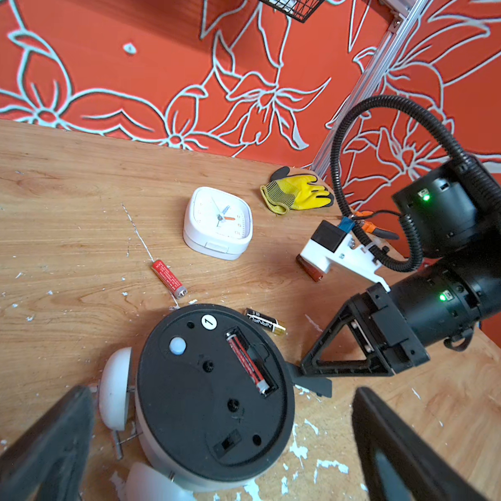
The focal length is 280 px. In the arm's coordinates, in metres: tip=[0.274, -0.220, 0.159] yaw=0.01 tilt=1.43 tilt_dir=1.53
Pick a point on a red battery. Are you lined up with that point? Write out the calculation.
Red battery: at (167, 277)
Going straight down, the gripper lands at: (161, 495)
Gap right in the image ≈ -0.023 m (as if seen from straight overhead; perspective puts the point's pixel right of the landing spot)
Gap up in the image ≈ 0.181 m
Image right, in the arm's axes = (cos(yaw), sin(yaw)) = (cos(0.01), sin(0.01)) = (1.000, 0.010)
Image up, in the arm's axes = (-sin(yaw), cos(yaw)) = (-0.010, 1.000)
Move = gap right × image right + gap up × image up = -0.023 × (1.000, 0.010) + 0.181 × (-0.010, 1.000) = (-0.025, 0.181) m
Target = tip + move = (0.274, -0.220) + (-0.025, 0.181) = (0.249, -0.039) m
Length of the move = √((-0.025)² + 0.181²) = 0.183 m
Lined up (within 0.02 m)? 0.183 ≥ 0.02, so no
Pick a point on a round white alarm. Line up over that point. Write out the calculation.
Round white alarm: at (217, 228)
Going straight down, the gripper lands at: (161, 495)
Gap right in the image ≈ 0.025 m
Gap up in the image ≈ 0.268 m
Image right, in the arm's axes = (cos(yaw), sin(yaw)) = (cos(0.01), sin(0.01)) = (1.000, 0.010)
Image up, in the arm's axes = (-sin(yaw), cos(yaw)) = (-0.010, 1.000)
Move = gap right × image right + gap up × image up = 0.025 × (1.000, 0.010) + 0.268 × (-0.010, 1.000) = (0.022, 0.268) m
Target = tip + move = (0.274, -0.220) + (0.022, 0.268) = (0.296, 0.048) m
Length of the move = √(0.022² + 0.268²) = 0.269 m
Lined up before the move (within 0.02 m)? 0.269 ≥ 0.02, so no
